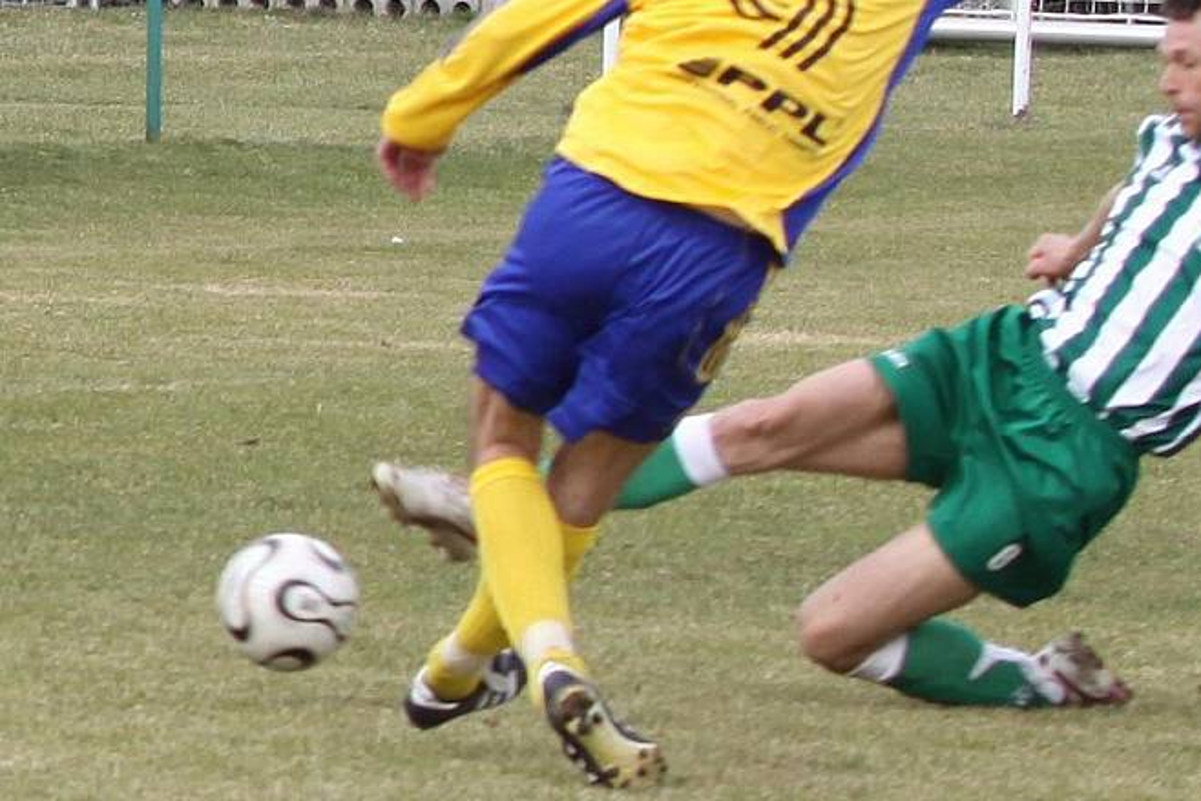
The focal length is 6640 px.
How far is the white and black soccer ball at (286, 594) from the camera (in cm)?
1093.7
